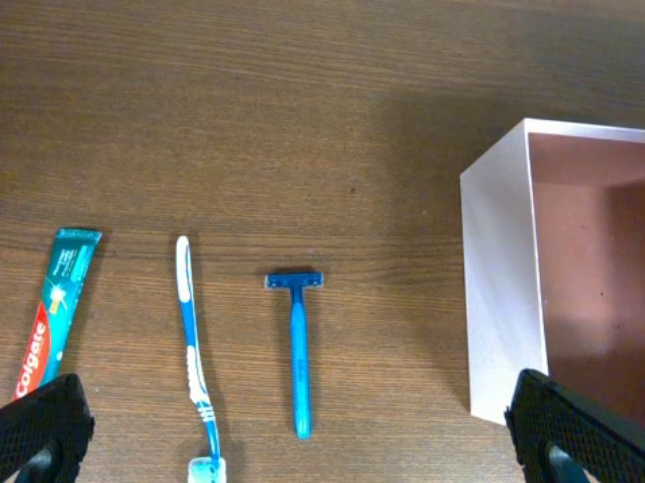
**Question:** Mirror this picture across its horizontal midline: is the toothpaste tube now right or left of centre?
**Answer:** Left.

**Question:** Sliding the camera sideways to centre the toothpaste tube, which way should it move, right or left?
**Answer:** Left.

